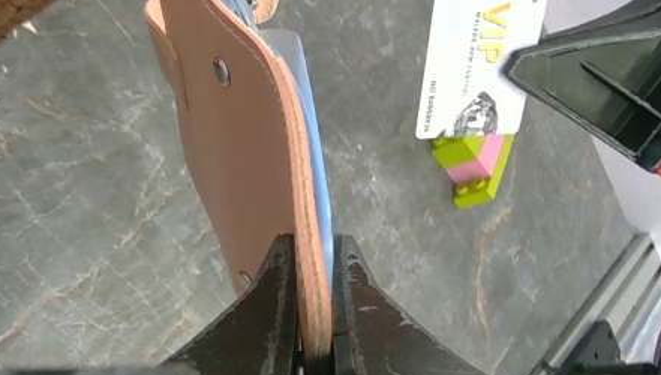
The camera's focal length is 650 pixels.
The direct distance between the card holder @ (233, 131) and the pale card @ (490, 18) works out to 16.8 cm.
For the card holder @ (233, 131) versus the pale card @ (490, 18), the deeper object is the pale card.
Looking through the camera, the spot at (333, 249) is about 12.9 cm away.
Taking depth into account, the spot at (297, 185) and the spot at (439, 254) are 37.3 cm apart.
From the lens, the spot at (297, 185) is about 11.5 cm away.
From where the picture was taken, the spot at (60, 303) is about 27.7 cm away.
